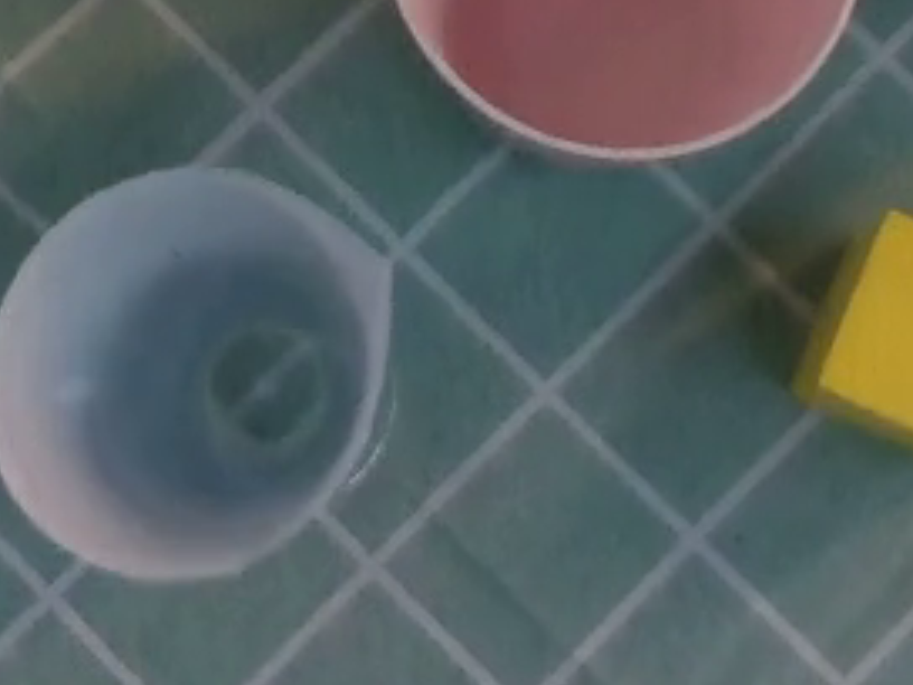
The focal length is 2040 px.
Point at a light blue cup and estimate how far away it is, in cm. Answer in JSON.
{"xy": [193, 334], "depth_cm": 36.2}
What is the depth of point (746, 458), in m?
0.392
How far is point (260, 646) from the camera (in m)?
0.388
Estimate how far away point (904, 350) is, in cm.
36.0
